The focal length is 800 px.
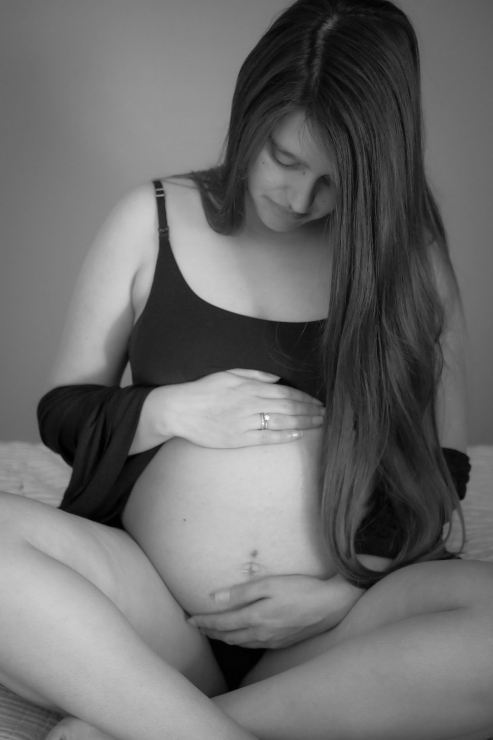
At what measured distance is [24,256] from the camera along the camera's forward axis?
8.15ft

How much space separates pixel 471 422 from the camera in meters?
2.96

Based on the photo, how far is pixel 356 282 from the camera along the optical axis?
113cm

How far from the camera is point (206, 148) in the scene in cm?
248

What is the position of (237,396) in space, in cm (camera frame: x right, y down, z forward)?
(-1, 4, 113)

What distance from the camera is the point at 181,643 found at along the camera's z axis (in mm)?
1100

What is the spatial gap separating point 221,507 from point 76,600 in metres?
0.31

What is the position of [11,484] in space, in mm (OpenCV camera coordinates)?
(-477, 231, 1612)

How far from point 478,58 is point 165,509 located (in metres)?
2.04

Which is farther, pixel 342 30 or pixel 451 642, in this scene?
pixel 342 30

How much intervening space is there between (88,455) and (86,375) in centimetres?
17

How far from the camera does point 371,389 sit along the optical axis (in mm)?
1150

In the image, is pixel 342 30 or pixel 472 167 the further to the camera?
pixel 472 167

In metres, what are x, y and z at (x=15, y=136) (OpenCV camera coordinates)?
(-0.69, -0.69, 2.36)

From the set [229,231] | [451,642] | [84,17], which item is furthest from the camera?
[84,17]

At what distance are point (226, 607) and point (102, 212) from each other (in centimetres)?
165

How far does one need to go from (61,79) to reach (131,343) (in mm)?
1370

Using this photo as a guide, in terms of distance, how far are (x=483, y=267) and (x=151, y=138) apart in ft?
3.97

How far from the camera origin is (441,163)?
261 centimetres

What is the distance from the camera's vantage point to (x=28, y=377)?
2613 millimetres

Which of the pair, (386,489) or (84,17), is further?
(84,17)

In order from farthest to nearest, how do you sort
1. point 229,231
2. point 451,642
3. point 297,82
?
point 229,231, point 297,82, point 451,642

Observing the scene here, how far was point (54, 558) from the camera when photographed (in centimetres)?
90
